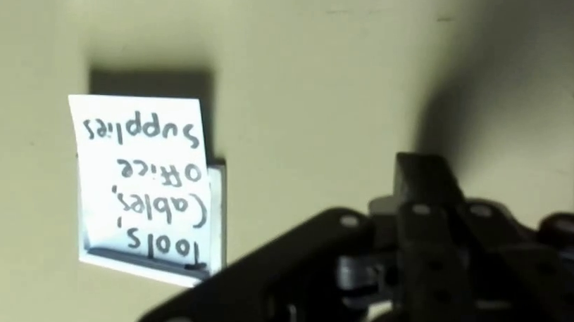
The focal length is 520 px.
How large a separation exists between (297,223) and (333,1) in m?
0.104

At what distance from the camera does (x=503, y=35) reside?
185mm

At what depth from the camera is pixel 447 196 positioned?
0.135 m

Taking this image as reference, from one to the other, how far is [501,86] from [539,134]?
0.023m

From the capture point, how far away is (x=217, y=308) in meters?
0.093

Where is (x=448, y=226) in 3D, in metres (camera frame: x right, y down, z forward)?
(0.039, 0.016, 0.124)

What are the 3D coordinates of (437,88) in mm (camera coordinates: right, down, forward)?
(60, -29, 202)

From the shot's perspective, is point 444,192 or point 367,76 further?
point 367,76

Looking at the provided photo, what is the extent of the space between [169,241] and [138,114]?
0.075 metres

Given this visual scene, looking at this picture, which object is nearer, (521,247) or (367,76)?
(521,247)

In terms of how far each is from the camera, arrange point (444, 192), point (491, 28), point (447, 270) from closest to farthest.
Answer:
point (447, 270) → point (444, 192) → point (491, 28)

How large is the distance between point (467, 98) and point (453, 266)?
0.115 m

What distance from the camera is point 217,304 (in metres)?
0.094

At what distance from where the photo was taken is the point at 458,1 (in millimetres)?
193

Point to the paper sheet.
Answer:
[141, 183]

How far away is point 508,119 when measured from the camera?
0.187 meters

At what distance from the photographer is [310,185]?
24.2 centimetres

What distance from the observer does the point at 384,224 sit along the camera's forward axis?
129mm
